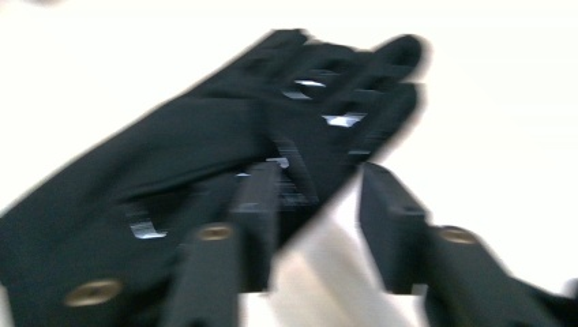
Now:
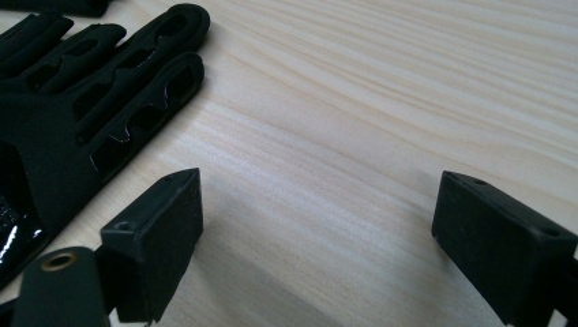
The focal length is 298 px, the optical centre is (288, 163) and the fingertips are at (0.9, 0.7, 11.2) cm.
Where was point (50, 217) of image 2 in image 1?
[319, 194]
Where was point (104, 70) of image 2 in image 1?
[345, 89]
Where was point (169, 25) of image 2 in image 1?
[391, 54]
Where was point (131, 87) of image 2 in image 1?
[368, 108]
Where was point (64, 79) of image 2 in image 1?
[317, 93]
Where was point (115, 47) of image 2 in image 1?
[350, 69]
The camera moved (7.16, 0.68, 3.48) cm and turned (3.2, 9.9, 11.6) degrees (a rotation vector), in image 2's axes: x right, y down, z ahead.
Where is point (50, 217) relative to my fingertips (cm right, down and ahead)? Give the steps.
Match in image 1: (319, 194)
Lens distortion: small
Corrected for the turn = (319, 194) rotated by (-3.2, -9.9, -11.6) degrees = (275, 209)
Shift in x = 275 − 50 = 225 px
Pixels from centre = 275 − 288 = -13 px
Depth = (focal length × move right − pixels from centre × move ahead) ÷ shift = (298 × 7.16 − (-13) × 3.48) ÷ 225 = (2133.68 − (-45.24)) ÷ 225 = 2178.92 ÷ 225 = 9.7 cm
Right of the camera = (x − centre x) × depth ÷ focal length = (50 − 288) × 9.7 ÷ 298 = -7.7 cm
Down from the camera = (y − centre y) × depth ÷ focal length = (217 − 163) × 9.7 ÷ 298 = 1.8 cm
From the fingertips = (right, down, depth) − fingertips = (-7.7, 1.8, 9.7) − (0.9, 0.7, 11.2) = (-8.6, 1.1, -1.5) cm
If I closed now, would that point be between the fingertips? no
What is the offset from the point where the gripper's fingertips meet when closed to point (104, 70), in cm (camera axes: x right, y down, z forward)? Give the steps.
Match in image 1: (345, 89)
Lens distortion: small
Corrected for the turn = (345, 89) rotated by (-3.2, -9.9, -11.6) degrees = (279, 103)
Shift in x = 279 − 104 = 175 px
Pixels from centre = 279 − 288 = -9 px
Depth = (focal length × move right − pixels from centre × move ahead) ÷ shift = (298 × 7.16 − (-9) × 3.48) ÷ 175 = (2133.68 − (-31.32)) ÷ 175 = 2165 ÷ 175 = 12.4 cm
Right of the camera = (x − centre x) × depth ÷ focal length = (104 − 288) × 12.4 ÷ 298 = -7.7 cm
Down from the camera = (y − centre y) × depth ÷ focal length = (70 − 163) × 12.4 ÷ 298 = -3.9 cm
From the fingertips = (right, down, depth) − fingertips = (-7.7, -3.9, 12.4) − (0.9, 0.7, 11.2) = (-8.6, -4.6, 1.2) cm
If I closed now, would that point be between the fingertips? no
